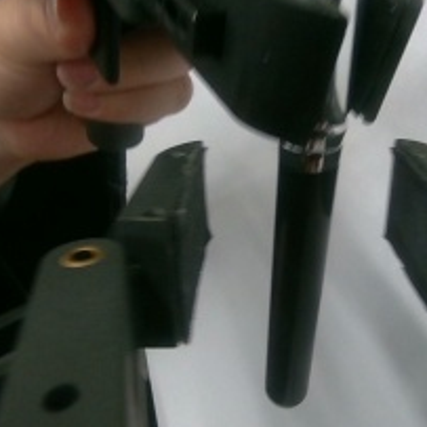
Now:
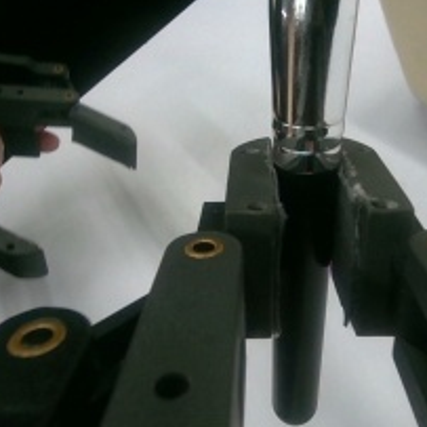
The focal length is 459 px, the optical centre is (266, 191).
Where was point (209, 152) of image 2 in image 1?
hidden
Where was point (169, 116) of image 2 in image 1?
hidden
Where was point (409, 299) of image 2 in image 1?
on the gripper
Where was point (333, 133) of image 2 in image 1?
moved
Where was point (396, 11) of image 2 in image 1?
out of view
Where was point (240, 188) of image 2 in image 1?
on the gripper
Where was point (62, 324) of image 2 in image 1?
on the gripper
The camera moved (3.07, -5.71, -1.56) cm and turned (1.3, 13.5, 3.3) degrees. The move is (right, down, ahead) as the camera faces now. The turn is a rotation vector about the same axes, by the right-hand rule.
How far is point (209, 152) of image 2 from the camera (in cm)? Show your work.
Match in image 1: hidden, so can't triangulate
Depth by eye: about 31.4 cm
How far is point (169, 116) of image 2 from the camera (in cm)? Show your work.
Match in image 1: hidden, so can't triangulate
Depth by eye: about 36.4 cm
